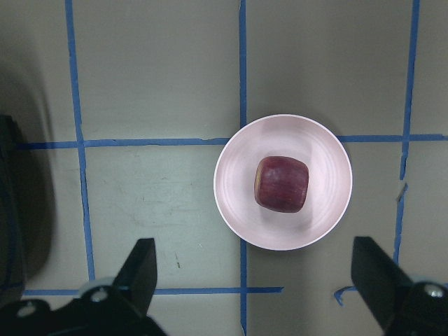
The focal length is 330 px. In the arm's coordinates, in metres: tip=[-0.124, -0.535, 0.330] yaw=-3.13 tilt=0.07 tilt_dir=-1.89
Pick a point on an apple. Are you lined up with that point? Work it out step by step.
Apple: at (282, 176)
Going straight down, the gripper lands at: (237, 163)
Offset right in the picture ≈ 0.055 m
Offset up in the picture ≈ -0.009 m
Picture right, in the arm's axes = (cos(yaw), sin(yaw)) = (cos(-3.13), sin(-3.13)) = (-1.000, -0.012)
Picture up, in the arm's axes = (-sin(yaw), cos(yaw)) = (0.012, -1.000)
Move = offset right × picture right + offset up × picture up = 0.055 × (-1.000, -0.012) + (-0.009) × (0.012, -1.000) = (-0.055, 0.008) m
New position = tip + move = (-0.124, -0.535) + (-0.055, 0.008) = (-0.179, -0.527) m
Distance to move = √((-0.055)² + 0.008²) = 0.056 m
Lined up (within 0.02 m)? 0.056 ≥ 0.02, so no
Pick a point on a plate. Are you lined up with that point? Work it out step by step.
Plate: at (291, 136)
Going straight down, the gripper lands at: (237, 163)
Offset right in the picture ≈ 0.078 m
Offset up in the picture ≈ 0.038 m
Picture right, in the arm's axes = (cos(yaw), sin(yaw)) = (cos(-3.13), sin(-3.13)) = (-1.000, -0.012)
Picture up, in the arm's axes = (-sin(yaw), cos(yaw)) = (0.012, -1.000)
Move = offset right × picture right + offset up × picture up = 0.078 × (-1.000, -0.012) + 0.038 × (0.012, -1.000) = (-0.078, -0.039) m
New position = tip + move = (-0.124, -0.535) + (-0.078, -0.039) = (-0.202, -0.574) m
Distance to move = √((-0.078)² + (-0.039)²) = 0.087 m
Lined up (within 0.02 m)? 0.087 ≥ 0.02, so no
